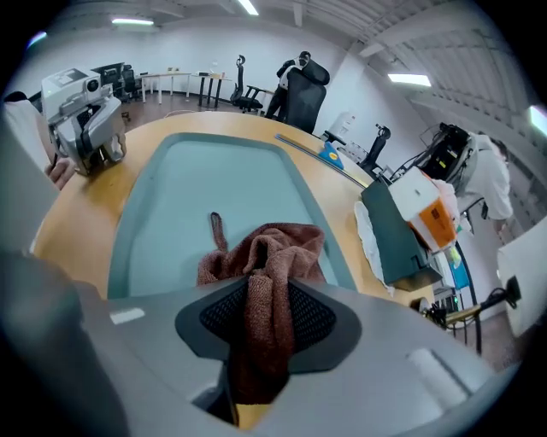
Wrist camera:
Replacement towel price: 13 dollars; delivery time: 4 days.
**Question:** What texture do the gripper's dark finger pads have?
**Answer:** A fine grid of small bumps

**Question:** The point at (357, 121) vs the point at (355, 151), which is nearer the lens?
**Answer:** point at (357, 121)

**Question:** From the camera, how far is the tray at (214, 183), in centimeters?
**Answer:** 16.7

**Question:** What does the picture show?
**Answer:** A wide-angle view from a gripper grasping a brown cloth above a tray on a wooden table in an office-like room.

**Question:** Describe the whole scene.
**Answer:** A gripper holds a brown cloth over a pale blue-green tray on a wooden table. Another robotic device is at the left, and boxes and other items sit on the right. Behind the table is a white-walled room with office chairs, desks and ceiling lights.

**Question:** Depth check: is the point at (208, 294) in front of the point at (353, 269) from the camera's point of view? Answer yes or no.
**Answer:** yes

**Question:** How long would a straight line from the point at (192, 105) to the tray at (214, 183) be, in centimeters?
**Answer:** 389.2

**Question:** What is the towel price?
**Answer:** 13 dollars

